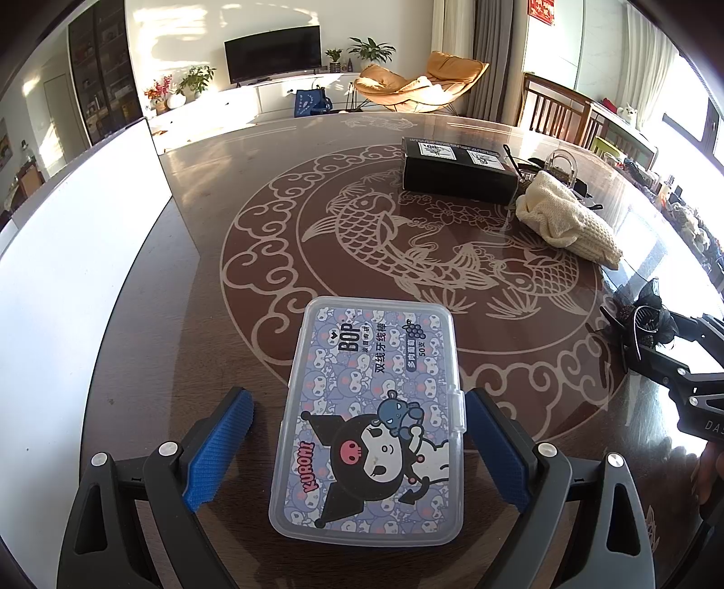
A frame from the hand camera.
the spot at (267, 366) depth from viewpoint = 0.13 meters
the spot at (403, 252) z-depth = 0.17 meters
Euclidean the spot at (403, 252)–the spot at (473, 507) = 0.14 meters
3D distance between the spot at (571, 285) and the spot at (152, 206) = 0.36 meters
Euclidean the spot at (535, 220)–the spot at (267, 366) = 0.20 meters
